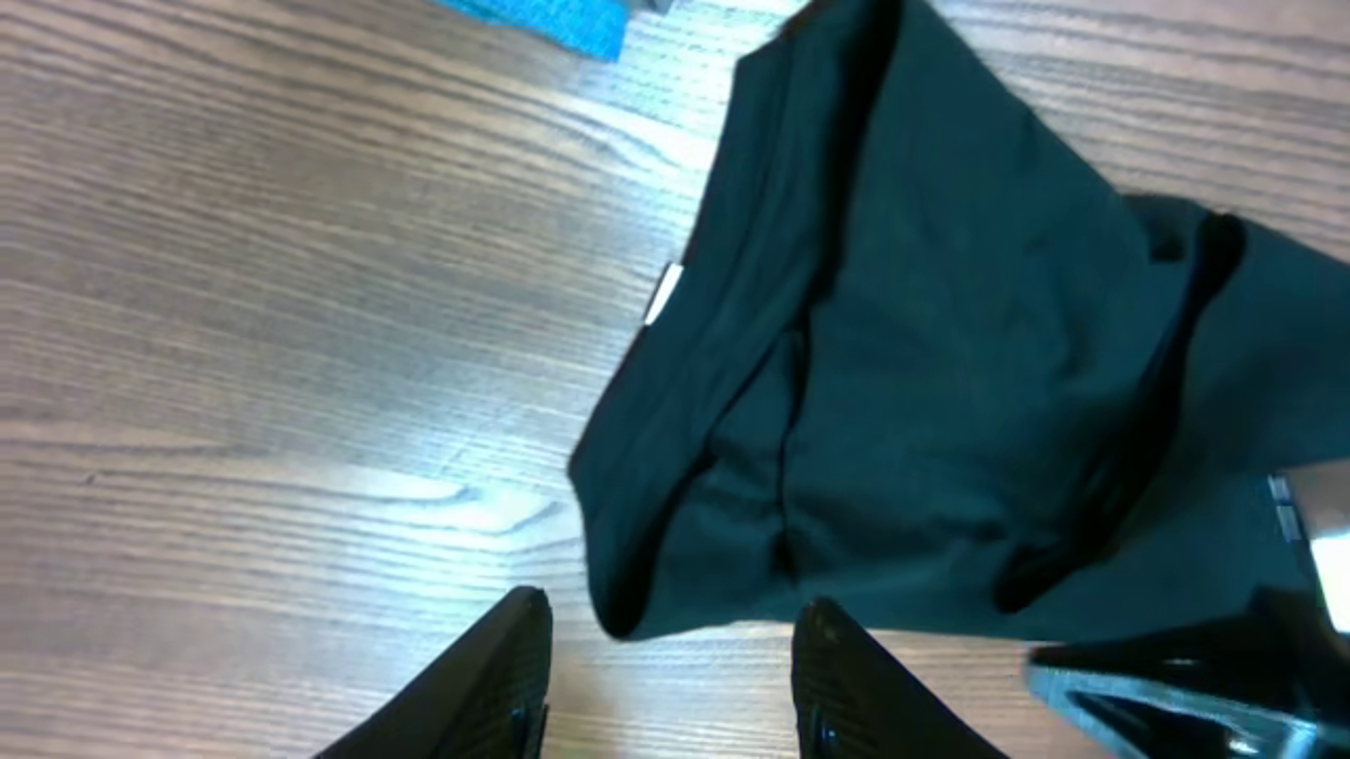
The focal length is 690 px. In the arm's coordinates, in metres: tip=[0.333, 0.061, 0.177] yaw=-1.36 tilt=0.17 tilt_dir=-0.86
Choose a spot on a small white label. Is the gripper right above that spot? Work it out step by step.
Small white label: pixel (671, 273)
Spot straight below the gripper: (605, 294)
Offset right in the picture ≈ 0.026 m
Offset up in the picture ≈ 0.008 m
Picture right, in the arm's axes = (cos(yaw), sin(yaw)) = (cos(-1.36), sin(-1.36)) = (0.209, -0.978)
Picture up, in the arm's axes = (-sin(yaw), cos(yaw)) = (0.978, 0.209)
Move = offset right * picture right + offset up * picture up = 0.026 * (0.209, -0.978) + 0.008 * (0.978, 0.209) = (0.013, -0.024) m
New position = tip + move = (0.333, 0.061) + (0.013, -0.024) = (0.346, 0.037) m
Length of the move = sqrt(0.013^2 + (-0.024)^2) = 0.027 m
Lined up (within 0.02 m)? 0.027 >= 0.02, so no
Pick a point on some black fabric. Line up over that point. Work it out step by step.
Black fabric: pixel (962, 380)
Spot straight below the gripper: (605, 294)
Offset right in the picture ≈ 0.156 m
Offset up in the picture ≈ -0.044 m
Picture right, in the arm's axes = (cos(yaw), sin(yaw)) = (cos(-1.36), sin(-1.36)) = (0.209, -0.978)
Picture up, in the arm's axes = (-sin(yaw), cos(yaw)) = (0.978, 0.209)
Move = offset right * picture right + offset up * picture up = 0.156 * (0.209, -0.978) + (-0.044) * (0.978, 0.209) = (-0.010, -0.162) m
New position = tip + move = (0.333, 0.061) + (-0.010, -0.162) = (0.323, -0.101) m
Length of the move = sqrt((-0.010)^2 + (-0.162)^2) = 0.162 m
Lined up to begin with (within 0.02 m)? 0.162 >= 0.02, so no
